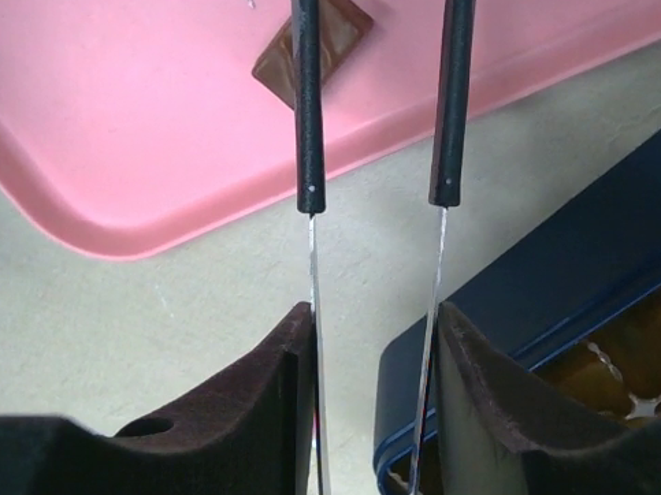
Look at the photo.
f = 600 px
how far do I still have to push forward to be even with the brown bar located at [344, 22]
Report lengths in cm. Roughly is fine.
about 7cm

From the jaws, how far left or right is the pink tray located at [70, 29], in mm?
left: 97mm

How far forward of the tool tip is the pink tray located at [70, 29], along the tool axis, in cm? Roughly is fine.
about 9cm

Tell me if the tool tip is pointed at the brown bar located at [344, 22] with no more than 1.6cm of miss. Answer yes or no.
no

